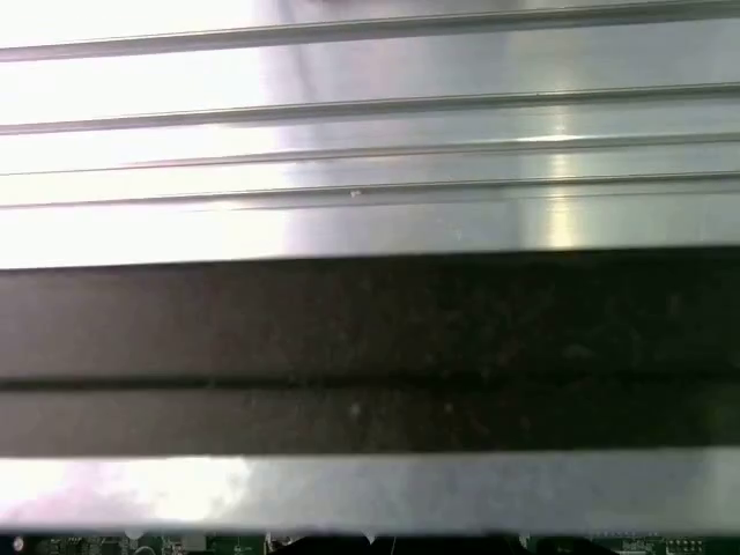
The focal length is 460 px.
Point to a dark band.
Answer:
[370,335]

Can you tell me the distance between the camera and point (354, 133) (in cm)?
19.4

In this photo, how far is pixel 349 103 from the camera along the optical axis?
0.19 meters
